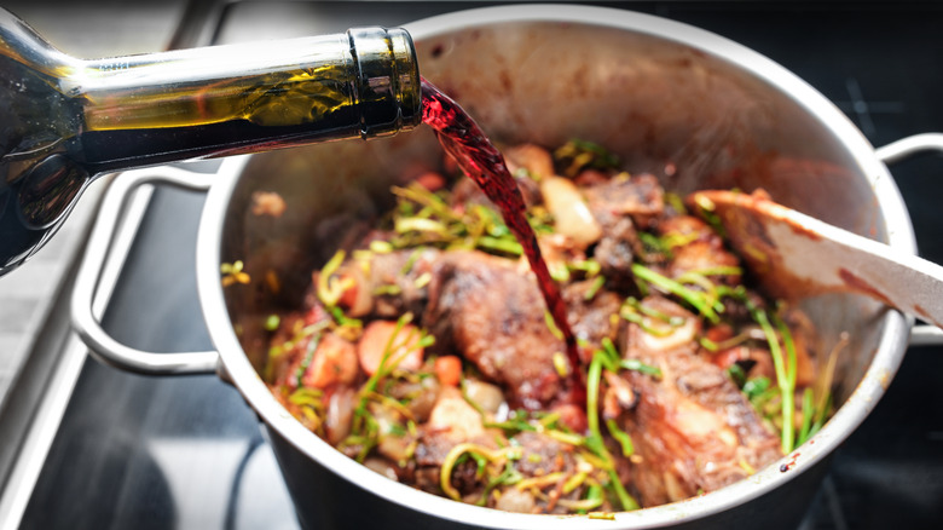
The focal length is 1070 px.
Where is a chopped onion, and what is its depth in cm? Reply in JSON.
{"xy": [570, 211], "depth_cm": 42.8}
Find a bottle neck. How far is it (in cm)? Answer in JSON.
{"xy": [243, 98], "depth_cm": 25.9}
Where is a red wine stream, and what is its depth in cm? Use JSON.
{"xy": [499, 195], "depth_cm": 34.9}
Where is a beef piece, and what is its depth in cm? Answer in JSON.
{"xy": [688, 419], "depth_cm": 36.9}
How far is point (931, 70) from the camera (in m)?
0.543
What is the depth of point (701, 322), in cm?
41.3
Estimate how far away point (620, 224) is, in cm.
42.1
